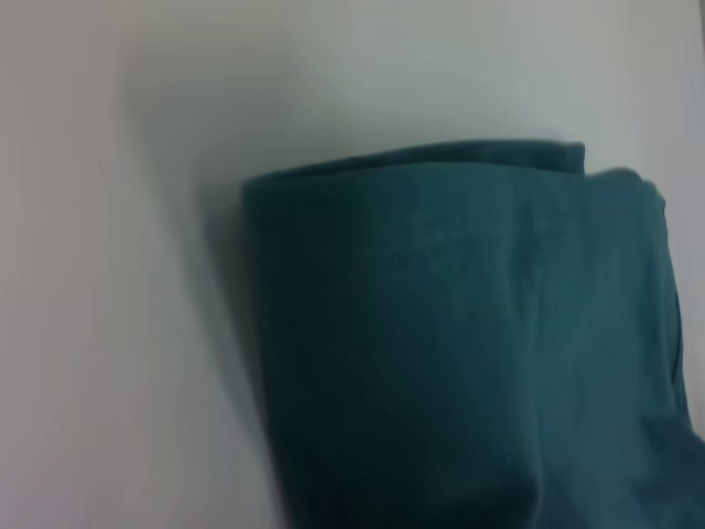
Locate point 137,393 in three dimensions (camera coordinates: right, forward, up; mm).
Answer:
(-45, 146, -27)

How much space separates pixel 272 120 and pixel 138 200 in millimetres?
52

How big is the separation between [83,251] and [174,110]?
0.044m

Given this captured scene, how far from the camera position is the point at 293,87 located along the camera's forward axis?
0.648ft

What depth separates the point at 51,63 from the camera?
0.459ft

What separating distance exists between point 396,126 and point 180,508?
14.6cm

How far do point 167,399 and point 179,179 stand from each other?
52 millimetres

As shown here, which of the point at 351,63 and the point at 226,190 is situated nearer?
the point at 226,190

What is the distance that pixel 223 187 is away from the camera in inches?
6.75

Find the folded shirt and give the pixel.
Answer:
[463, 343]

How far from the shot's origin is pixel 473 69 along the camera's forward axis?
0.958 ft

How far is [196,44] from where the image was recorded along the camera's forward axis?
0.560 feet

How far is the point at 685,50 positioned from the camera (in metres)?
0.682

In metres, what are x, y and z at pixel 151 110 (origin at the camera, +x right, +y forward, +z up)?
(-0.045, 0.158, 0.037)

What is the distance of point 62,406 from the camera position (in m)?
0.132

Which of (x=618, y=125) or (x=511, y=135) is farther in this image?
(x=618, y=125)

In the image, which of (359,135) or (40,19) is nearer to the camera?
(40,19)

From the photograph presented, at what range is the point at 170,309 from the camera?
0.155 meters
